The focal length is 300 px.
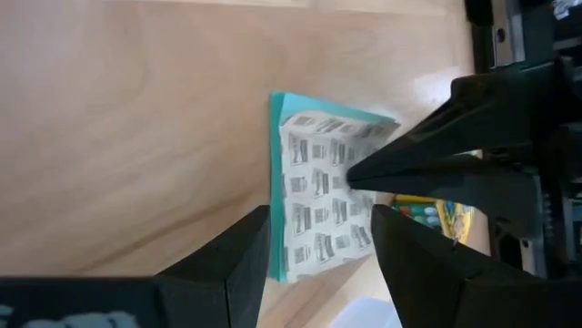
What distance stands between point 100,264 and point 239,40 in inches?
3.46

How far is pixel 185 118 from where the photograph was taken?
0.320 ft

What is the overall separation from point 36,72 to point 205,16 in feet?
0.18

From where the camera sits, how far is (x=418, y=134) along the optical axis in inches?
6.02

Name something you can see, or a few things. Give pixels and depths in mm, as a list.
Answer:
- pack (314,197): 143 mm
- crayon box (432,217): 189 mm

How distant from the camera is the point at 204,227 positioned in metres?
0.10

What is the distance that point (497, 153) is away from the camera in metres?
0.15

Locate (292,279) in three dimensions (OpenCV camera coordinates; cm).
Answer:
(0.0, 5.0, 13.0)

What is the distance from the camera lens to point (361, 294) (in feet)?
0.57

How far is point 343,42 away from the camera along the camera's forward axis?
16.0 cm

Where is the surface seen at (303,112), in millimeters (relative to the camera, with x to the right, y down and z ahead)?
(5, -24, 136)

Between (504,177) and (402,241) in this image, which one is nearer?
(402,241)

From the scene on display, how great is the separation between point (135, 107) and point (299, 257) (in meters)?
0.09

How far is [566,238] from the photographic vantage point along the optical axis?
0.441ft

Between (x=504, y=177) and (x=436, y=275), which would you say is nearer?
(x=436, y=275)

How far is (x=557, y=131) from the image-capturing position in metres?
0.12

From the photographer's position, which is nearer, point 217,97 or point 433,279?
point 433,279

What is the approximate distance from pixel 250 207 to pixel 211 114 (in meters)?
0.04
